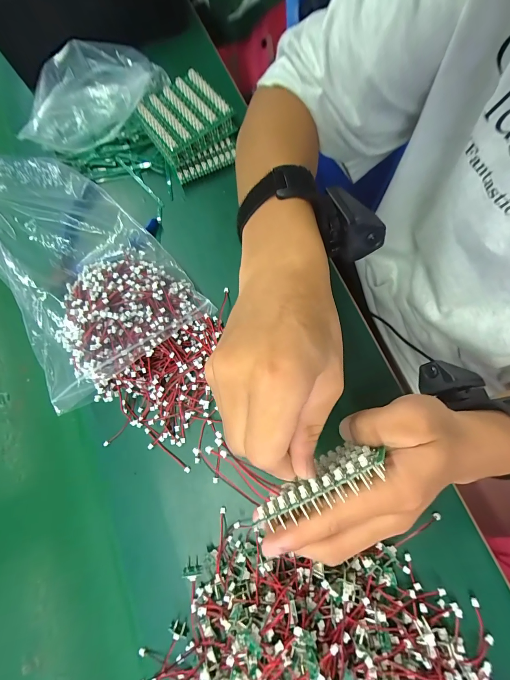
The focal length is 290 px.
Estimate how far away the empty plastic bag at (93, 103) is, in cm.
34.1
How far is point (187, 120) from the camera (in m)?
0.323
